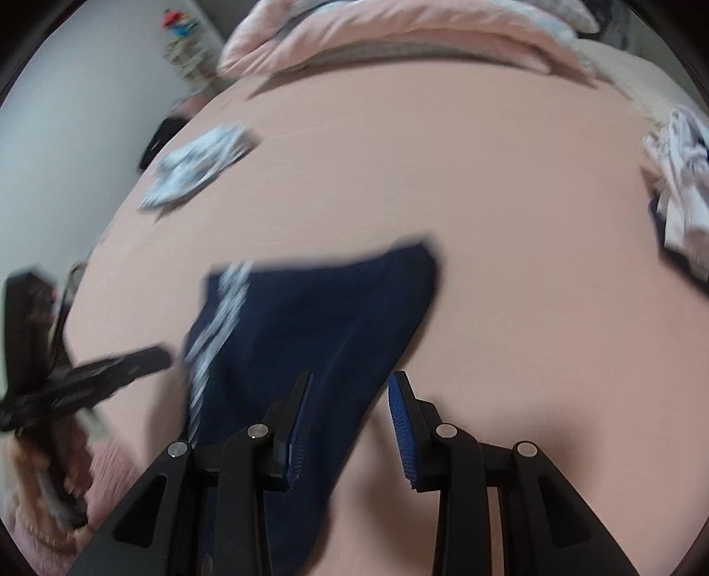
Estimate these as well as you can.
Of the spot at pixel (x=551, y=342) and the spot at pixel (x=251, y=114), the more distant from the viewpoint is the spot at pixel (x=251, y=114).
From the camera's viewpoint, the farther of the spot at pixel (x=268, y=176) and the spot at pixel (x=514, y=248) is the spot at pixel (x=268, y=176).
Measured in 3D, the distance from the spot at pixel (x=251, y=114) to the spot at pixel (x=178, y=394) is 688 mm.
